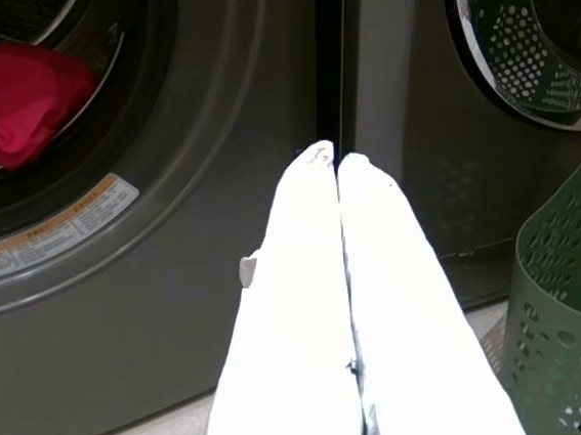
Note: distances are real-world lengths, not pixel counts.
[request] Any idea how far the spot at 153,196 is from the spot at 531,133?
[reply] 41.5 cm
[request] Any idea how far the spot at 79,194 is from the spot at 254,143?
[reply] 17.1 cm
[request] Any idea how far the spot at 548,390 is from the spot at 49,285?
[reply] 49.4 cm
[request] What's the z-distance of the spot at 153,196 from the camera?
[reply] 64.3 cm
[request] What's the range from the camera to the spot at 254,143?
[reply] 63.5 cm
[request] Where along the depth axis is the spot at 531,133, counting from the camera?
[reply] 74.6 cm
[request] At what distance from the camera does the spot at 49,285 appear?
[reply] 63.6 cm
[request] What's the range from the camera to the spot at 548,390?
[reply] 66.1 cm
